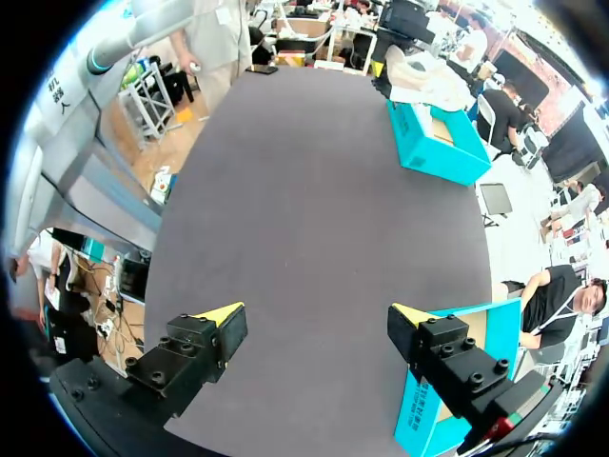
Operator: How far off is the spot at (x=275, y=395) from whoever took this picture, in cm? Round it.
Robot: Approximately 31 centimetres.
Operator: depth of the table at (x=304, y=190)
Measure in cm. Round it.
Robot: Approximately 47 centimetres.
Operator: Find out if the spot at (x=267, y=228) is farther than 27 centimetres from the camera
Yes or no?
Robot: Yes.
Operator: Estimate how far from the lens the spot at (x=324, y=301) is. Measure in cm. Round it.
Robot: Approximately 40 centimetres.
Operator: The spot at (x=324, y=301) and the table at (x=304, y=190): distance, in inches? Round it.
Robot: Approximately 10 inches.
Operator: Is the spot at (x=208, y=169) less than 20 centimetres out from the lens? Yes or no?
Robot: No.
